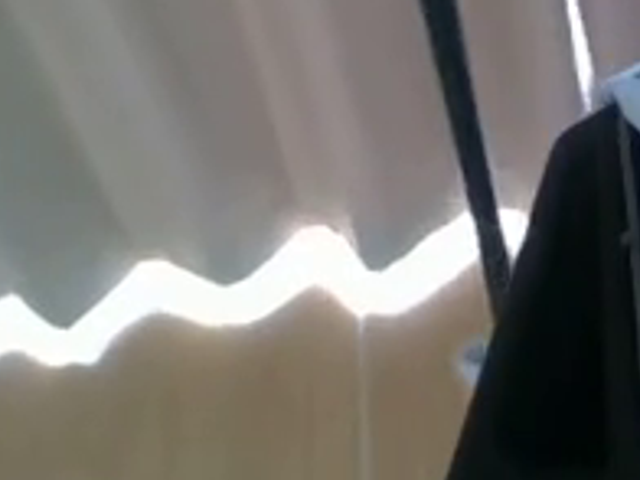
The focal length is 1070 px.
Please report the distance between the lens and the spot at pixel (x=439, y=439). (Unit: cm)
Around 108.9 cm
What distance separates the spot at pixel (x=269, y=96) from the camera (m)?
Around 1.092 m
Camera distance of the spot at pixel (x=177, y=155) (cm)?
Around 112.9 cm
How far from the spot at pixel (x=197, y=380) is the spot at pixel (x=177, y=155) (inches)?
Around 10.1 in
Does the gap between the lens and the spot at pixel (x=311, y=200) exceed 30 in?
Yes
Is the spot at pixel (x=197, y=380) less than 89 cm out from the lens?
No
